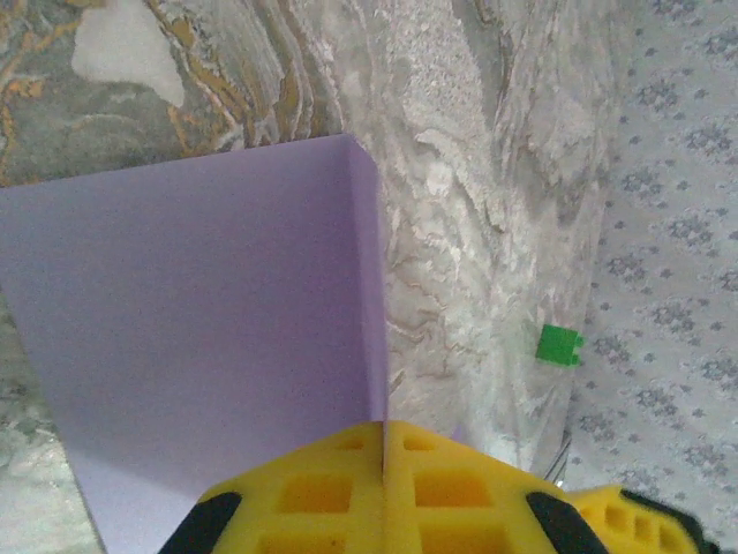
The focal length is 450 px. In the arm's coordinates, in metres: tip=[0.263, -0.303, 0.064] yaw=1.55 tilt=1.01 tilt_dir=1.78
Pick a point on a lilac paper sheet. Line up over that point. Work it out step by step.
Lilac paper sheet: pixel (196, 299)
Going straight down, the gripper lands at: (237, 390)
Offset right in the picture ≈ -0.010 m
Offset up in the picture ≈ 0.027 m
Picture right, in the arm's axes = (cos(yaw), sin(yaw)) = (cos(1.55), sin(1.55)) = (0.021, 1.000)
Picture up, in the arm's axes = (-sin(yaw), cos(yaw)) = (-1.000, 0.021)
Move = offset right * picture right + offset up * picture up = -0.010 * (0.021, 1.000) + 0.027 * (-1.000, 0.021) = (-0.027, -0.009) m
Goal = tip + move = (0.263, -0.303) + (-0.027, -0.009) = (0.236, -0.312) m
Distance to move = sqrt((-0.027)^2 + (-0.009)^2) = 0.028 m
Lined up before moving (within 0.02 m)? 0.028 >= 0.02, so no
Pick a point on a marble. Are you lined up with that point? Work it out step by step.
Marble: pixel (480, 103)
Going straight down, the gripper lands at: (237, 390)
Offset right in the picture ≈ 0.152 m
Offset up in the picture ≈ 0.083 m
Picture right, in the arm's axes = (cos(yaw), sin(yaw)) = (cos(1.55), sin(1.55)) = (0.021, 1.000)
Picture up, in the arm's axes = (-sin(yaw), cos(yaw)) = (-1.000, 0.021)
Move = offset right * picture right + offset up * picture up = 0.152 * (0.021, 1.000) + 0.083 * (-1.000, 0.021) = (-0.080, 0.154) m
Goal = tip + move = (0.263, -0.303) + (-0.080, 0.154) = (0.183, -0.149) m
Distance to move = sqrt((-0.080)^2 + 0.154^2) = 0.174 m
Lined up (within 0.02 m)? 0.174 >= 0.02, so no
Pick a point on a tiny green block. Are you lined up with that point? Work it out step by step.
Tiny green block: pixel (559, 343)
Going straight down, the gripper lands at: (237, 390)
Offset right in the picture ≈ 0.321 m
Offset up in the picture ≈ -0.097 m (measured parallel to the ground, though from here the point appears above the landing spot)
Picture right, in the arm's axes = (cos(yaw), sin(yaw)) = (cos(1.55), sin(1.55)) = (0.021, 1.000)
Picture up, in the arm's axes = (-sin(yaw), cos(yaw)) = (-1.000, 0.021)
Move = offset right * picture right + offset up * picture up = 0.321 * (0.021, 1.000) + (-0.097) * (-1.000, 0.021) = (0.104, 0.319) m
Goal = tip + move = (0.263, -0.303) + (0.104, 0.319) = (0.367, 0.016) m
Distance to move = sqrt(0.104^2 + 0.319^2) = 0.336 m
Lined up (within 0.02 m)? 0.336 >= 0.02, so no
